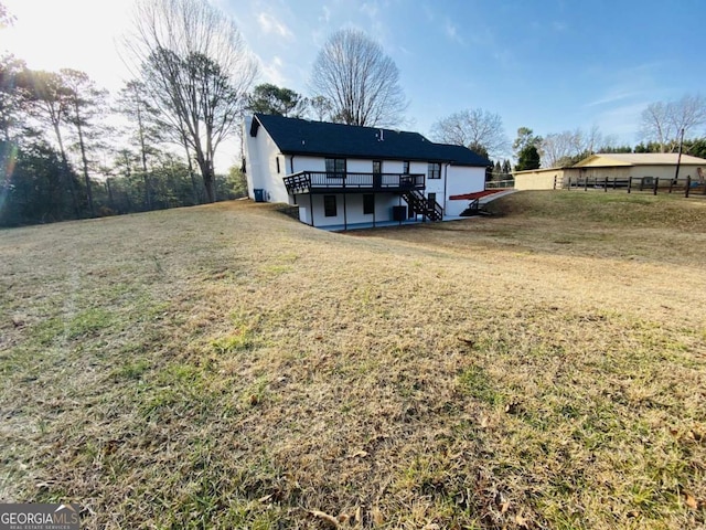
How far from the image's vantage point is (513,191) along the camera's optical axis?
95.5ft

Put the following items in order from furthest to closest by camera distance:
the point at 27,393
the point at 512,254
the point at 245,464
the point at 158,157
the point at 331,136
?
the point at 158,157
the point at 331,136
the point at 512,254
the point at 27,393
the point at 245,464

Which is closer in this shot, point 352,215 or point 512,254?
point 512,254

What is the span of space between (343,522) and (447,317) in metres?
2.44

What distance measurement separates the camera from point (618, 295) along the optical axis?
4.73 metres

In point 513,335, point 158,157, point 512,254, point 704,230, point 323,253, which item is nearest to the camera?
point 513,335

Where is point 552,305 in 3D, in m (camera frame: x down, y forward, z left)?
(0.56, 3.89, -2.75)

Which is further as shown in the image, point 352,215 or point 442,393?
point 352,215

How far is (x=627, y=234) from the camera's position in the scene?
12.7 meters

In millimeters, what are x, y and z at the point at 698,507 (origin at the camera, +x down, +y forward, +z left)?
(1340, 1558, -1914)

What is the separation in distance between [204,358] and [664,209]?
24245 millimetres

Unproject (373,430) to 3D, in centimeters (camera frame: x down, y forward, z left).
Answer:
(119, 203, -15)

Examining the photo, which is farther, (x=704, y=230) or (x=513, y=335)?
(x=704, y=230)

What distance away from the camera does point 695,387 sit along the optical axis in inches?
94.5

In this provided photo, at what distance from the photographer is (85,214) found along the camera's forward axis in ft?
81.3

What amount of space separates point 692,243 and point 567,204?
1127cm

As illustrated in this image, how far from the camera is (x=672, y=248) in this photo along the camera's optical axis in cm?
961

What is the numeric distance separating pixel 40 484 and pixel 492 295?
4.70m

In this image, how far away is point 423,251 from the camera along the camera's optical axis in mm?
8359

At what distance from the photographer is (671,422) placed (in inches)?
81.8

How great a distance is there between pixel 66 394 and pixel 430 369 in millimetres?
3023

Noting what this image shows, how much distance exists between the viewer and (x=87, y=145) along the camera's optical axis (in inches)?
970

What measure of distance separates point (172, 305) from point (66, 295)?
173 cm
